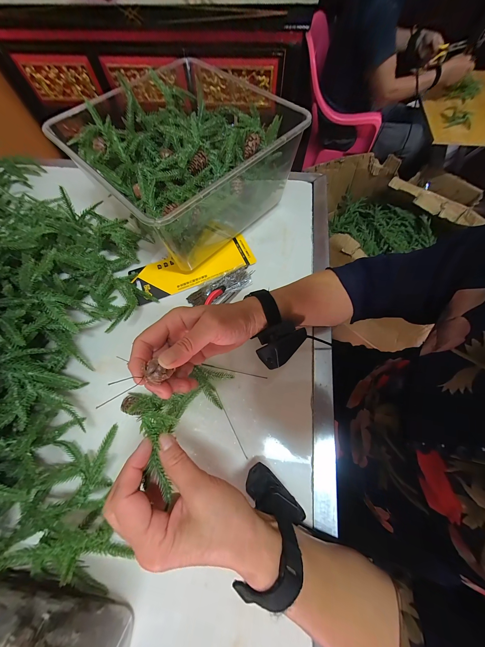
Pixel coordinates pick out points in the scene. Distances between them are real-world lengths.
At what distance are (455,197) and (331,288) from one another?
1.368 meters

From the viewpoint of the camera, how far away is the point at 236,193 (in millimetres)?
381

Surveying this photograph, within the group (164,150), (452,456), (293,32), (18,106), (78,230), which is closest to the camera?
(452,456)

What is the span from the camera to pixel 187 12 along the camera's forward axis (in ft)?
1.782

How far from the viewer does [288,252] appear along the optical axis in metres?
0.415

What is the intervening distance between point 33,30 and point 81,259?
0.821 metres

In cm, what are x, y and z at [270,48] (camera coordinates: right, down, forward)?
(7.6, -73.5, 58.6)

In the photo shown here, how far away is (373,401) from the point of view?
362 millimetres

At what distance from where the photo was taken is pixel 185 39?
1.978ft

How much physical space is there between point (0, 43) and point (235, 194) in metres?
0.942

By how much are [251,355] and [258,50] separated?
0.828m

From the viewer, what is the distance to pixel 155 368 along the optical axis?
0.614 ft

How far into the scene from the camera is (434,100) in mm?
954

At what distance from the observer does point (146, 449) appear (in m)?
0.189

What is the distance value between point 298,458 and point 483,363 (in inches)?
8.74

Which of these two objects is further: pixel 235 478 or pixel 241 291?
pixel 241 291

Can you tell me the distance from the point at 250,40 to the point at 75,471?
39.44 inches

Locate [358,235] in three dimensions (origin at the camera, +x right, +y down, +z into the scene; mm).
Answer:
(517, -392, 977)

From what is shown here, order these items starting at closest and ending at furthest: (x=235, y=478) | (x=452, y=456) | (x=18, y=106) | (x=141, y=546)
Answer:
(x=141, y=546) < (x=452, y=456) < (x=235, y=478) < (x=18, y=106)

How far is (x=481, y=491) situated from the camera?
18.7 centimetres

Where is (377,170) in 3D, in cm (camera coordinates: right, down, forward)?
(58.3, -66.4, 94.9)

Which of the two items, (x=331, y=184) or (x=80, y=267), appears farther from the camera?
(x=331, y=184)

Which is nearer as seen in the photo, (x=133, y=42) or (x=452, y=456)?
(x=452, y=456)
